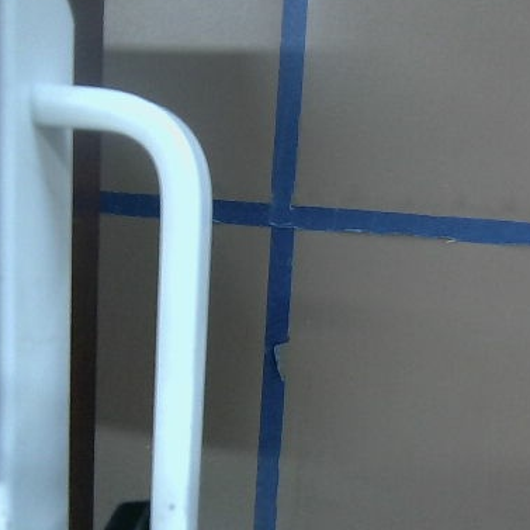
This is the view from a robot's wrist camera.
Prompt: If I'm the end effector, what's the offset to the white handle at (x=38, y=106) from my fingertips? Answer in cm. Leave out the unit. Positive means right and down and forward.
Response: [-6.5, -9.4, -2.3]

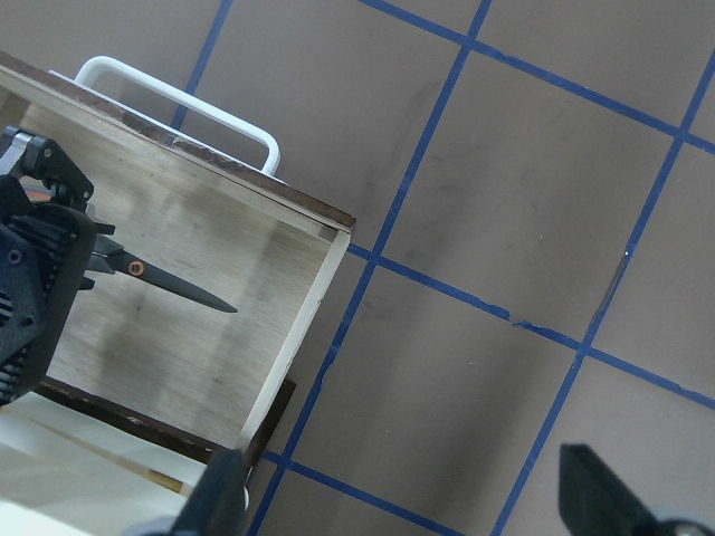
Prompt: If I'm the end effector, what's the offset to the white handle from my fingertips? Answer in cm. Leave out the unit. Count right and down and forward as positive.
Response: [-21.6, -19.2, +25.8]

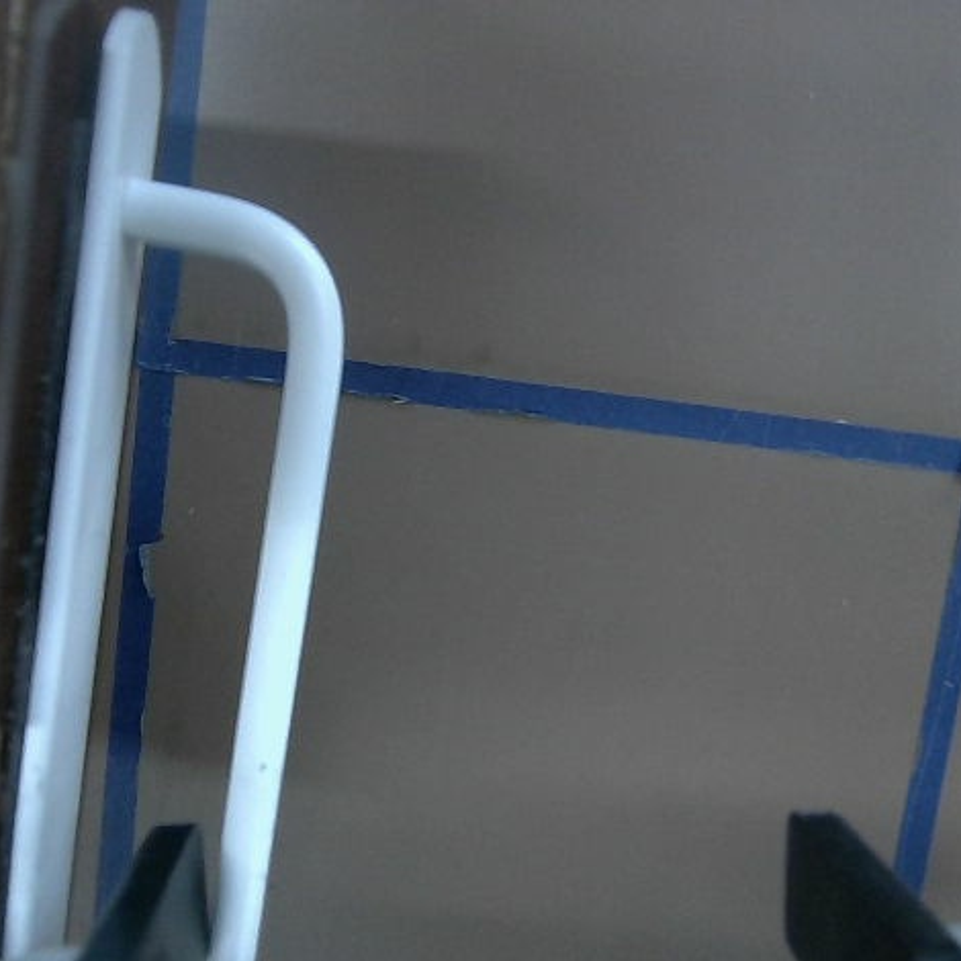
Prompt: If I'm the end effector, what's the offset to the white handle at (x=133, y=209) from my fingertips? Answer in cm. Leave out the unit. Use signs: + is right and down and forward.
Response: [-4.9, -9.9, -2.8]

